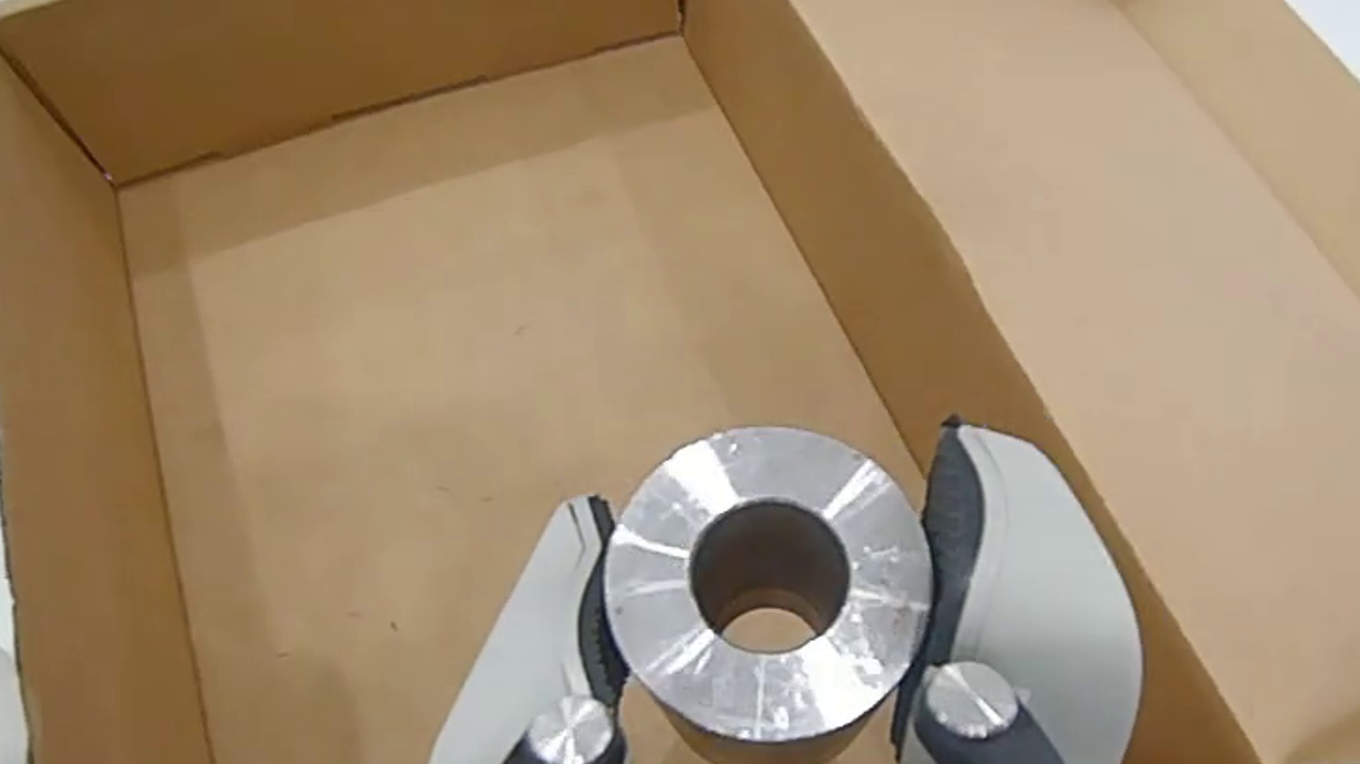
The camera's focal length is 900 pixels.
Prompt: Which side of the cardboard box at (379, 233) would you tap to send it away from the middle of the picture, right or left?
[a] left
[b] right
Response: [b] right

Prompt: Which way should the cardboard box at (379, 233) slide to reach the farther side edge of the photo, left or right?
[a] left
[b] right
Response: [b] right

